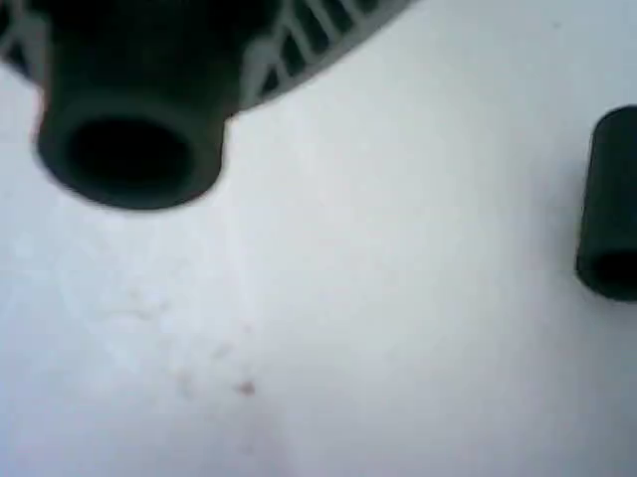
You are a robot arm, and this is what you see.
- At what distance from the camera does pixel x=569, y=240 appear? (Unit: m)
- From where the picture was taken, pixel x=569, y=240 is about 0.191 m away.
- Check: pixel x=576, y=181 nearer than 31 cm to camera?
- yes
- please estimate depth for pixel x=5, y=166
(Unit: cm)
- The camera sees pixel x=5, y=166 at a depth of 18.4 cm.
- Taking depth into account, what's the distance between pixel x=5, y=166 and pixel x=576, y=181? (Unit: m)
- The straight-line distance between pixel x=5, y=166 and pixel x=576, y=181 is 0.231 m.
